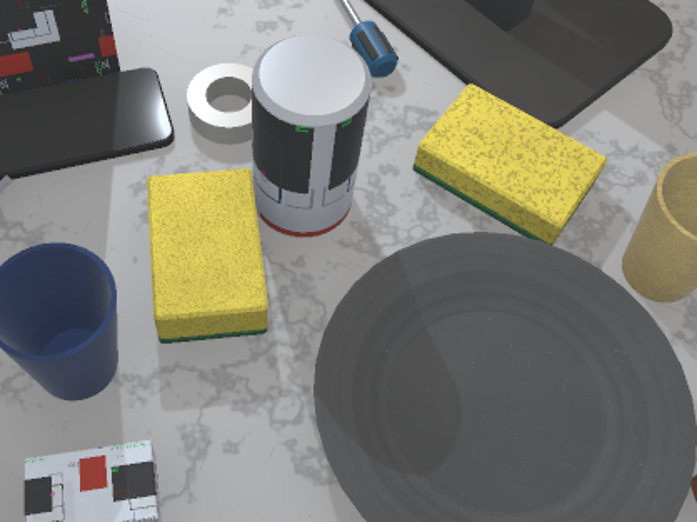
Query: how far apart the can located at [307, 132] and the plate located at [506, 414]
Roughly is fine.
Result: 200 mm.
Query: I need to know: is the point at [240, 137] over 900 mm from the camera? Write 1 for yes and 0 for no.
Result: 0
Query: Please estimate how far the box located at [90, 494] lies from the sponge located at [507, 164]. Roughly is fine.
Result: 325 mm.
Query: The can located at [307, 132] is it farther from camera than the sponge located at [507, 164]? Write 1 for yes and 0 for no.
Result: 0
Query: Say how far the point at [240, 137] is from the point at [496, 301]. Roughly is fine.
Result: 203 mm.
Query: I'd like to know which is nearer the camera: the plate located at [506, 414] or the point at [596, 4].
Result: The plate located at [506, 414].
